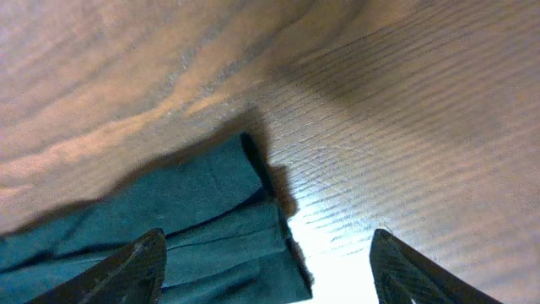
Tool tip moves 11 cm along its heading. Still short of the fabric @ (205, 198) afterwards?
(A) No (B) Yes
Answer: (A) No
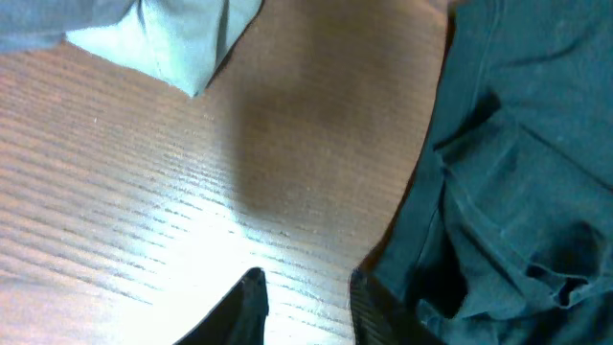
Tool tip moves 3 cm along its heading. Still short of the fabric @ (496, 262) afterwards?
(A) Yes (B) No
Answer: (A) Yes
